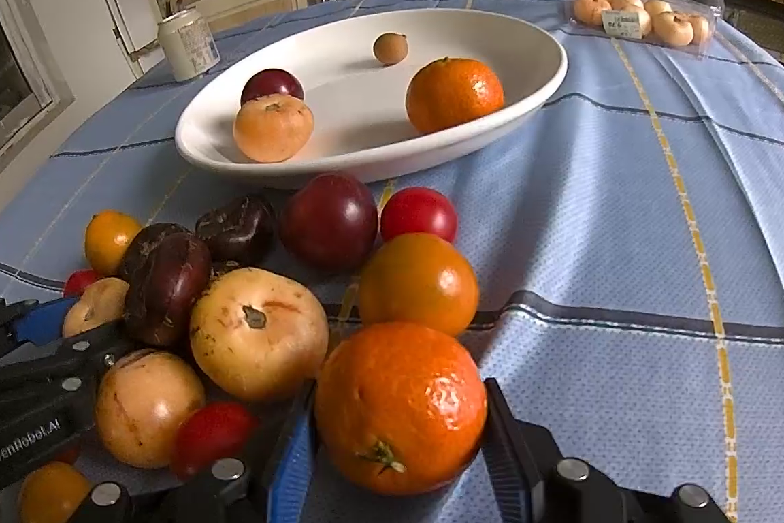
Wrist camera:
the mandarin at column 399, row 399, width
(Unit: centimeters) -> I'd say 4 cm.
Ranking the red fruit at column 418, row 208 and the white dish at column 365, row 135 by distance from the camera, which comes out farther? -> The white dish is further away.
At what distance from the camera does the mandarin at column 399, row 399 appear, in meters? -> About 0.09 m from the camera.
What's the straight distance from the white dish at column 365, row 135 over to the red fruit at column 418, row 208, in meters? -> They're about 0.10 m apart.
